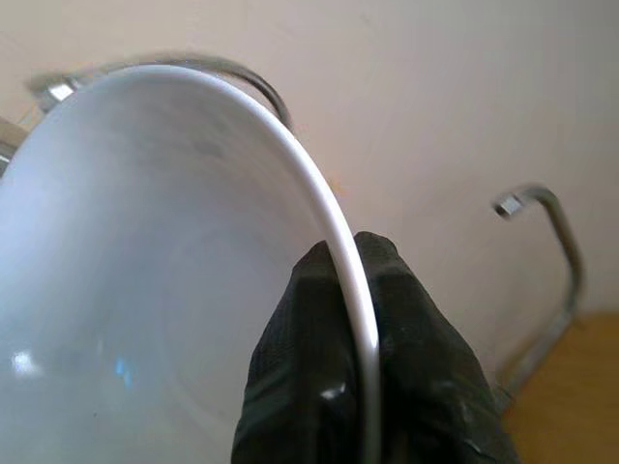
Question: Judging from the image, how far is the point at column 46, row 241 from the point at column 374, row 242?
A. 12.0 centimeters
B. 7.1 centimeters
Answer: A

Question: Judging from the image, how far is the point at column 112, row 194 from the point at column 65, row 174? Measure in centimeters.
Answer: 1.6 centimeters

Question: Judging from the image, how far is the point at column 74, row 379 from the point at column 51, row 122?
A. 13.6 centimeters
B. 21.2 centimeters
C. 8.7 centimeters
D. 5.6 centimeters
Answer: C

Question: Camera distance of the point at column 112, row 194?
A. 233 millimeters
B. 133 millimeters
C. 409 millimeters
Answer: B

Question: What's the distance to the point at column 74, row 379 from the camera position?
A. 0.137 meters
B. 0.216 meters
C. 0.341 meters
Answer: A

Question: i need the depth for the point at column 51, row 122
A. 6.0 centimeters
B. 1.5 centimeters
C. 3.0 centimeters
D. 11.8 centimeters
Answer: D

